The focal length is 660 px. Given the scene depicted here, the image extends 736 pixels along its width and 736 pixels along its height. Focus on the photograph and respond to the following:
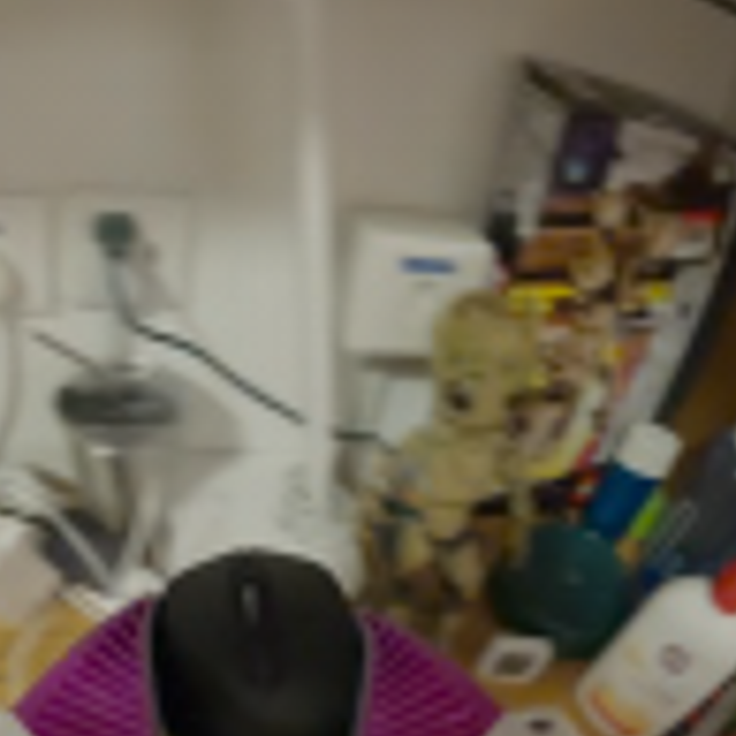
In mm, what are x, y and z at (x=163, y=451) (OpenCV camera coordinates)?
(-133, 55, 420)

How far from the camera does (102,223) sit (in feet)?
1.297

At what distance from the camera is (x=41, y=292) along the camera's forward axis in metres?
0.415

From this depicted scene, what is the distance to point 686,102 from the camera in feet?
1.508

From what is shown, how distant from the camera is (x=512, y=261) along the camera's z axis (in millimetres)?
429

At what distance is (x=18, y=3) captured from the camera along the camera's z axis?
0.307m

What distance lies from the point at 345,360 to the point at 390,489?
108 millimetres

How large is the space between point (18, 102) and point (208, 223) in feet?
0.490

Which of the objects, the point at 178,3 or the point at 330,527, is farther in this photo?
the point at 330,527

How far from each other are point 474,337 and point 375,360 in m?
0.128

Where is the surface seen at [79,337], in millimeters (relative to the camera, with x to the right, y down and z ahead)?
(-206, -22, 447)

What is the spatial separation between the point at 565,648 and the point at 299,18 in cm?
45.4

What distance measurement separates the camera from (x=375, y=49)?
386mm

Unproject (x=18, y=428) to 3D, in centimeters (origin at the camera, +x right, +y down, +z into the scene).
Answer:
(-27.8, 5.1, 48.1)

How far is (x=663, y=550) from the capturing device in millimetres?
520

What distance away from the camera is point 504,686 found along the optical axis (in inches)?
17.48

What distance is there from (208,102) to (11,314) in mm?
205

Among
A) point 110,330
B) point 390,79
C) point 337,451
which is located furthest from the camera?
point 337,451

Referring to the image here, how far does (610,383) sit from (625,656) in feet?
0.708

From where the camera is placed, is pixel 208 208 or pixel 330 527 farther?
pixel 330 527

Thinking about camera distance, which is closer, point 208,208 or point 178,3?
point 178,3

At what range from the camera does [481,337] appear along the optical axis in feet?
1.304

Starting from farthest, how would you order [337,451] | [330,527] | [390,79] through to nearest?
[337,451] > [330,527] > [390,79]
